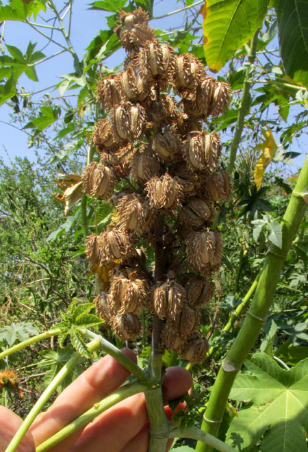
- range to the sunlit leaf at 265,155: 0.494 metres
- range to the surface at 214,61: 0.294 metres
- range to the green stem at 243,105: 0.431 metres
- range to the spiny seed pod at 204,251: 0.292 metres
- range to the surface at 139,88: 0.299 metres
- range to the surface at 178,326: 0.294 metres
